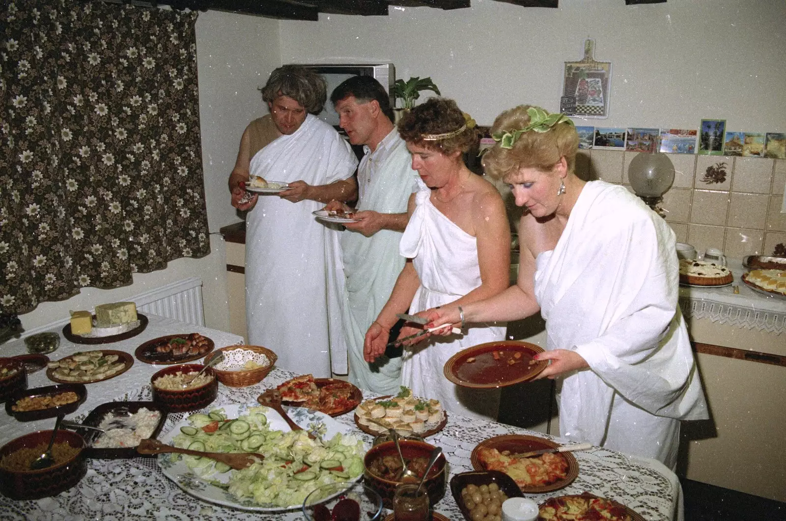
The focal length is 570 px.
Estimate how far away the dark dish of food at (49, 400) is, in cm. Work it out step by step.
Opposite edges: (12, 405), (79, 397)
True span ≈ 18.9 cm
Apparent span = √((79 − 12)² + (405 − 397)²) = 67 px
Distance from the camera = focal length × true span ÷ apparent span = 570 × 18.9 ÷ 67 = 160.8 cm
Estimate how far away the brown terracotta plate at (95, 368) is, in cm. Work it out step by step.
Opposite edges: (46, 373), (133, 360)
True span ≈ 29.3 cm
Apparent span = √((133 − 46)² + (373 − 360)²) = 88 px
Distance from the camera = focal length × true span ÷ apparent span = 570 × 29.3 ÷ 88 = 189.8 cm
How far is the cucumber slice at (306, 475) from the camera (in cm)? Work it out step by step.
Opposite edges: (295, 478), (316, 473)
True span ≈ 4.8 cm
Apparent span = √((316 − 295)² + (478 − 473)²) = 22 px
Distance from the camera = focal length × true span ÷ apparent span = 570 × 4.8 ÷ 22 = 124.4 cm
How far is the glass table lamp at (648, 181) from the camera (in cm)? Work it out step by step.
Opposite edges: (661, 153), (661, 216)
True span ≈ 33.7 cm
Apparent span = 216 − 153 = 63 px
Distance from the camera = focal length × true span ÷ apparent span = 570 × 33.7 ÷ 63 = 304.9 cm
